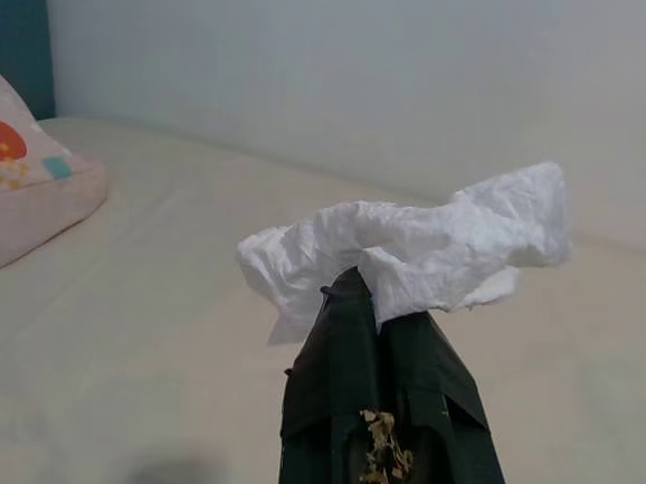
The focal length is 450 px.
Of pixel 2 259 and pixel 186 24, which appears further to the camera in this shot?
pixel 186 24

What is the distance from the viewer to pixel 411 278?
78mm

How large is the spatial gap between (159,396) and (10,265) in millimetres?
244

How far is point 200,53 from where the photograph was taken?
32.30 inches

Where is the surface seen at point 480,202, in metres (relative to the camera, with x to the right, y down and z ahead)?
(0.032, -0.008, 0.092)

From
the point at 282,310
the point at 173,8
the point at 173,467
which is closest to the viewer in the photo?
the point at 282,310

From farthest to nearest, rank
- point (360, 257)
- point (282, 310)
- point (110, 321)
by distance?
point (110, 321) → point (282, 310) → point (360, 257)

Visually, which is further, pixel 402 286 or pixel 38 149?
pixel 38 149

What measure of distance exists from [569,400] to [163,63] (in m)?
0.822

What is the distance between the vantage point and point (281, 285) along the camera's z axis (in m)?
0.121

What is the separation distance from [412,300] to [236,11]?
2.769 ft

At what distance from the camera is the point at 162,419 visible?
1.071ft

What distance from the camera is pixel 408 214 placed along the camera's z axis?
9.5cm

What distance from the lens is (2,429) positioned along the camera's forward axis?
304 millimetres

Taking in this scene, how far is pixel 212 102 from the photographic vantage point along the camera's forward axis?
33.32 inches

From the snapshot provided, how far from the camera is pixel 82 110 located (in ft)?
2.931

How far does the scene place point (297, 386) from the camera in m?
0.071

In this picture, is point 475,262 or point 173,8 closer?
point 475,262

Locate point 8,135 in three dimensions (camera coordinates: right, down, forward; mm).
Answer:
(-336, -114, 481)

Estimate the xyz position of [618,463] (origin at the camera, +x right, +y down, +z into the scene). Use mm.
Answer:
(234, 175, 365)

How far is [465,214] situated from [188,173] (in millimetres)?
711

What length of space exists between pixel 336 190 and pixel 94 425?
548mm

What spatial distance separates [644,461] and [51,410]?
45.4 cm
